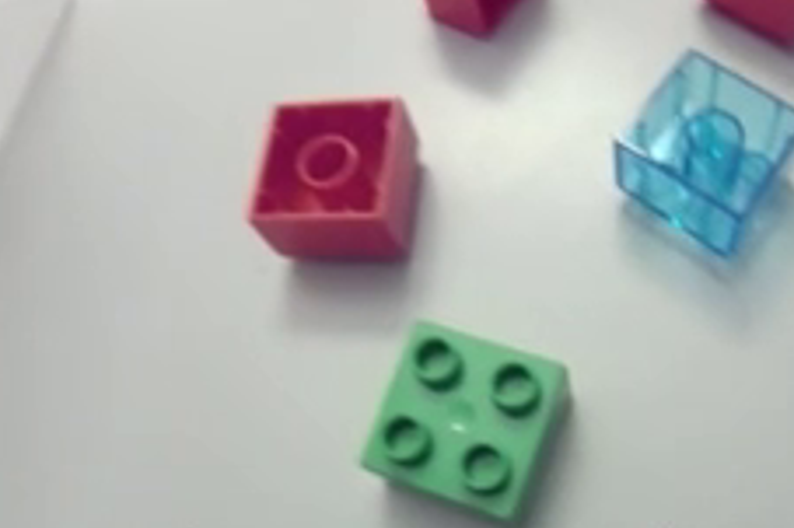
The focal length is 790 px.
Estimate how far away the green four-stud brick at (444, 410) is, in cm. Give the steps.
True size ≈ 3.3 cm
Edges: (387, 389), (548, 450)
Size in pixels = √((548 − 387)² + (450 − 389)²) = 172 px
Distance from the camera = focal length × true size / size in pixels = 790 × 3.3 / 172 = 15.2 cm
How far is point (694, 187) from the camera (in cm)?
14.9
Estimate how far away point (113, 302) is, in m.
0.20
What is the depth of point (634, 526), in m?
0.15
